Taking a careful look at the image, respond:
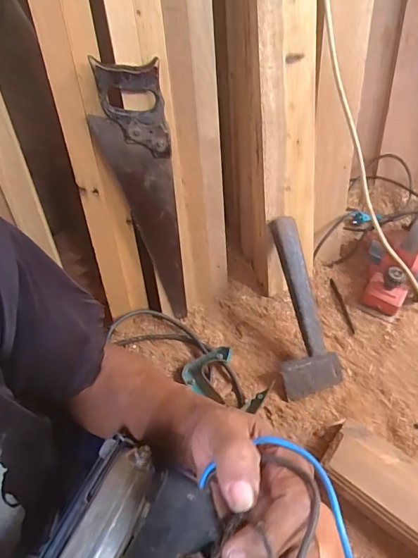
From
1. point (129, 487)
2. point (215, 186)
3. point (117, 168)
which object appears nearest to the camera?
point (129, 487)

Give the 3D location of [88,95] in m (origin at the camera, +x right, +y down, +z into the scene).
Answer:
(-0.164, -0.250, 0.589)

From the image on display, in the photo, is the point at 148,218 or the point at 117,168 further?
the point at 148,218

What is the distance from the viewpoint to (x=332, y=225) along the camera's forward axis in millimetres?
963

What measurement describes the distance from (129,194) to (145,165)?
0.061 metres

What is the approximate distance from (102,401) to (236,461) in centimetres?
21.1

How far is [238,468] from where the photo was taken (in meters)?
0.249

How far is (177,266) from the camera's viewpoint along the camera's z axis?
828mm

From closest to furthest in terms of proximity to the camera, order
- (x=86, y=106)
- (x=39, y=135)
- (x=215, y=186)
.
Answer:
(x=86, y=106)
(x=215, y=186)
(x=39, y=135)

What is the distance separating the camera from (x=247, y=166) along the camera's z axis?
2.855 feet

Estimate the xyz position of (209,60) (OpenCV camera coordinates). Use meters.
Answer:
(0.001, -0.313, 0.620)

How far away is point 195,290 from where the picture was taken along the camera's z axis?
0.872 m

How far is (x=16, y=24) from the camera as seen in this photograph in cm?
73.0

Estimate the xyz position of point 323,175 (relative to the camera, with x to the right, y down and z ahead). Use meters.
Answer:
(0.238, -0.216, 0.901)

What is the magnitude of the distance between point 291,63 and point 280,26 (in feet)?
0.209

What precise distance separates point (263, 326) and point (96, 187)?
0.441m

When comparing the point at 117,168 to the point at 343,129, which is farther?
the point at 343,129

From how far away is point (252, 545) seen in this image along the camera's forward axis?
22.3 centimetres

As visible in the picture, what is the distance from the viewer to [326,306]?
3.126ft

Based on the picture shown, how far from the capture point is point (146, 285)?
2.771 ft

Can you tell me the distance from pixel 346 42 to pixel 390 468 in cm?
71.8

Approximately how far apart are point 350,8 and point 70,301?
681 millimetres
